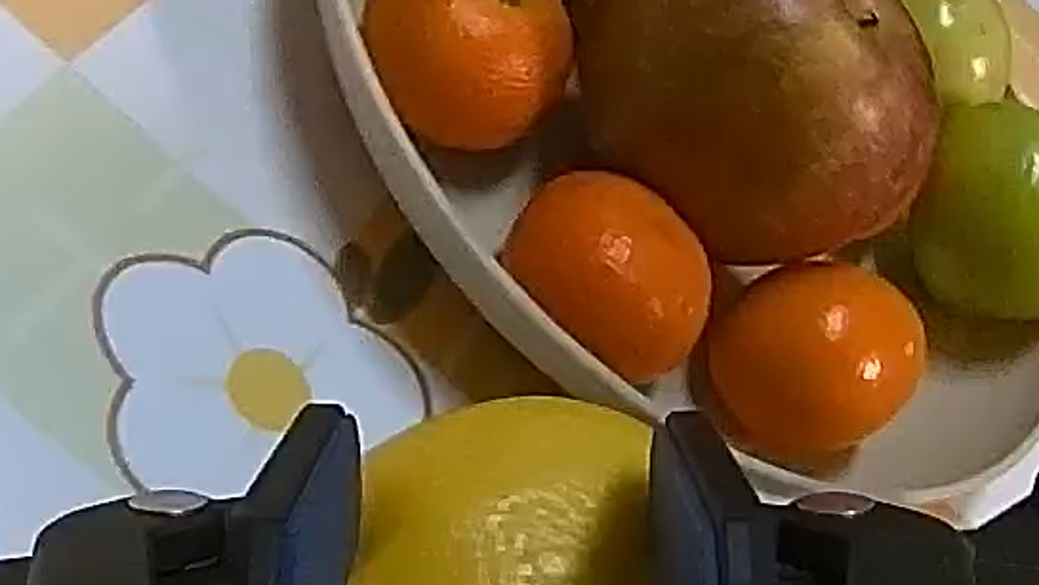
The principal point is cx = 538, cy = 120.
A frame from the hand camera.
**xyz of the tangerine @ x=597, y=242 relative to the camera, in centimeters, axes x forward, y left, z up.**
(23.1, -1.6, -2.1)

